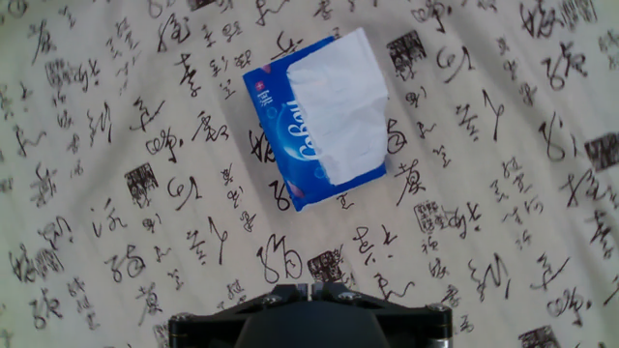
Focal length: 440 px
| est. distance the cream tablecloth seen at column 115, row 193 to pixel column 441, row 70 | 0.362 metres |
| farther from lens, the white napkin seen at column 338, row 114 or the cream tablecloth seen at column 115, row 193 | the cream tablecloth |
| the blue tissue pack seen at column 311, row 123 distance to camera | 0.392 metres |
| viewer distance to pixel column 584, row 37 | 0.412 metres |
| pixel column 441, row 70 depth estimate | 0.428 metres |
